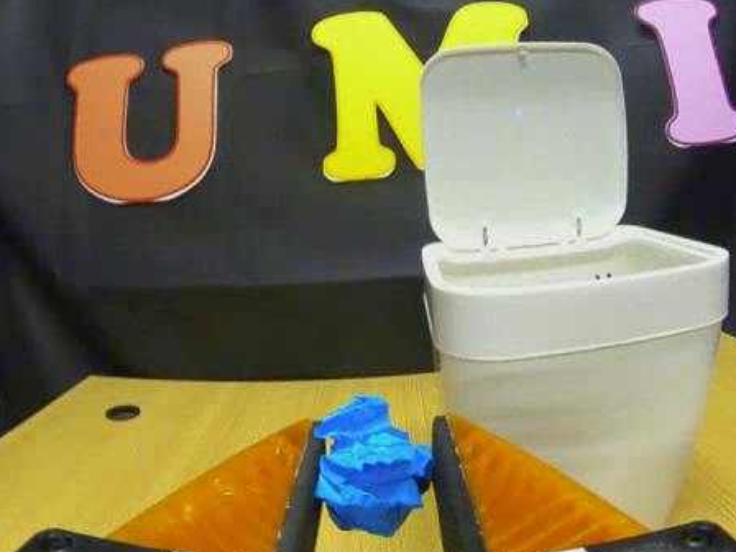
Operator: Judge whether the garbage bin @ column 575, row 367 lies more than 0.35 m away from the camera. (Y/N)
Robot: N
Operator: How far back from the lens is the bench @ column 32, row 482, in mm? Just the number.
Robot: 463
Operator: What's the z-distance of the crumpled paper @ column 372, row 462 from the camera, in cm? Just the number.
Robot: 12.7
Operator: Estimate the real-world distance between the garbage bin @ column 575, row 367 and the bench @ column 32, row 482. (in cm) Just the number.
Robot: 57.0
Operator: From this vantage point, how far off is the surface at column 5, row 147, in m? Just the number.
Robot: 0.726
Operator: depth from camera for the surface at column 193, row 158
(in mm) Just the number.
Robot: 767
